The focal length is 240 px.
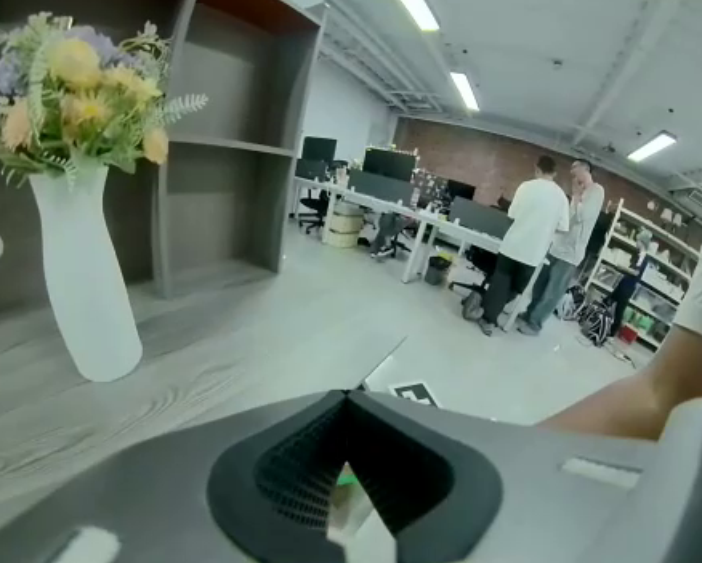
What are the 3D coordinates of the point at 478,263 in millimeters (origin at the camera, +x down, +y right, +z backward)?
(-171, 1289, -2288)

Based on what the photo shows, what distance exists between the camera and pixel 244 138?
45.5 centimetres

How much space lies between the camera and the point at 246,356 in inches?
12.14

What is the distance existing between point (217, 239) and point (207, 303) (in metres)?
0.20

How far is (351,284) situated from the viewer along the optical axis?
90.03 inches

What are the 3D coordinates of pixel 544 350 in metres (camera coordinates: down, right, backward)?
(0.670, 1.839, -1.930)

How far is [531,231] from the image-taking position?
151.8 cm

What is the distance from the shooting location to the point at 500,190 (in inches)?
155.02

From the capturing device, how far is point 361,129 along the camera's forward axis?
4195 mm

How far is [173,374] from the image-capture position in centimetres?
24.7

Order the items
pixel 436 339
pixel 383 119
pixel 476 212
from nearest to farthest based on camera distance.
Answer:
pixel 436 339 → pixel 476 212 → pixel 383 119

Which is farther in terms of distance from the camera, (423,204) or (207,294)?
(423,204)

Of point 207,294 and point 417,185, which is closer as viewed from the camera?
point 207,294

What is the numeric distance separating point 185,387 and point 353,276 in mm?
2239

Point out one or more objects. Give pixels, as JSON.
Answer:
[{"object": "vase", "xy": [90, 284]}]

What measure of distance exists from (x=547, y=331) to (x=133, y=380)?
3271 mm

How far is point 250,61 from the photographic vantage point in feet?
1.22

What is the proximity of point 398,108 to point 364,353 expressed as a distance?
5.73m
